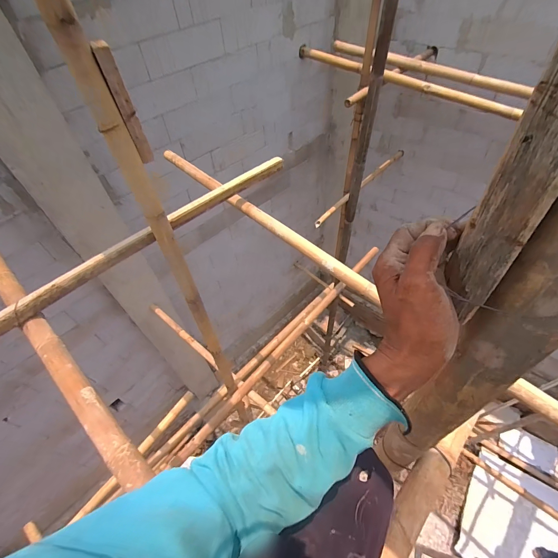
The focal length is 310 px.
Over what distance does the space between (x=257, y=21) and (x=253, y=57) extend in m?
0.200

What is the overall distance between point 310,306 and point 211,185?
1427mm

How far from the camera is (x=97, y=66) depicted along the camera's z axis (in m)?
0.697

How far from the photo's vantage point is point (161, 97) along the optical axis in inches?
75.58

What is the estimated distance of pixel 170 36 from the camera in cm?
178.0

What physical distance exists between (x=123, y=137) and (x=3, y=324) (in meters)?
0.645

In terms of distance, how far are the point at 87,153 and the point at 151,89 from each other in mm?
533

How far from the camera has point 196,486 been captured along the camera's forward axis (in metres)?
0.269

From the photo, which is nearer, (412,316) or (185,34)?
(412,316)

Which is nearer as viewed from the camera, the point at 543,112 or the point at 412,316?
the point at 543,112

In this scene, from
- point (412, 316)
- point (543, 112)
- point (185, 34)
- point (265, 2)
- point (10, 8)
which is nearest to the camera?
point (543, 112)

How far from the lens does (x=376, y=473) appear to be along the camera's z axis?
0.398m

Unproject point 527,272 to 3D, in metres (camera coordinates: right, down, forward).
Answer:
(0.184, -0.005, 0.231)

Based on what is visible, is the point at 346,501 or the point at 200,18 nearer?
the point at 346,501

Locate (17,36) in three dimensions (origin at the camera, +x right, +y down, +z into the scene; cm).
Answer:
(-113.0, -104.6, 134.2)

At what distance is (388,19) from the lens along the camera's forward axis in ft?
3.916

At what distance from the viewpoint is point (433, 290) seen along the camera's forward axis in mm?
232

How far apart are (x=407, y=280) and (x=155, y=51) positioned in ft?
7.076

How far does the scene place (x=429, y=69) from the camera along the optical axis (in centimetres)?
225.9

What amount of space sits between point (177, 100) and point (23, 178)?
3.312 feet

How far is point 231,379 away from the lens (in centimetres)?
203.3

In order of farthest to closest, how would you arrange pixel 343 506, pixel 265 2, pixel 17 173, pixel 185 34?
pixel 265 2 → pixel 185 34 → pixel 17 173 → pixel 343 506

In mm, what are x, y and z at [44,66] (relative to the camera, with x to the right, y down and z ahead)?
(-1105, -1001, 1462)
